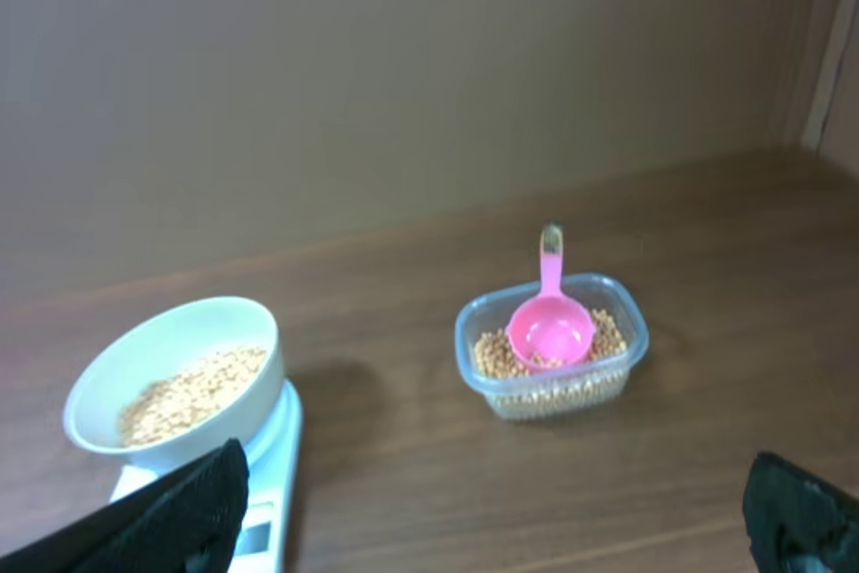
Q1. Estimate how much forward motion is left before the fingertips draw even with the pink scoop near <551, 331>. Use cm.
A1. Estimated 35.2 centimetres.

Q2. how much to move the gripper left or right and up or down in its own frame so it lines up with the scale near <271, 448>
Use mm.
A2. The sideways and vertical offset from the gripper's axis to the scale near <271, 448> is 199 millimetres to the left and 242 millimetres down.

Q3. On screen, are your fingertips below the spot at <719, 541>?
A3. No.

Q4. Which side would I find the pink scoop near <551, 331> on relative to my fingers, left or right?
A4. right

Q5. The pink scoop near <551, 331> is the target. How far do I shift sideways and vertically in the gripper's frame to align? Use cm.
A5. Shift 4.8 centimetres to the right and 17.0 centimetres down.

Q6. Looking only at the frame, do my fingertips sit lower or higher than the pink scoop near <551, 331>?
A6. The fingertips are lower in the frame.

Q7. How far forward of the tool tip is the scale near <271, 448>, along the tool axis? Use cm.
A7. The scale near <271, 448>: 27.4 centimetres.

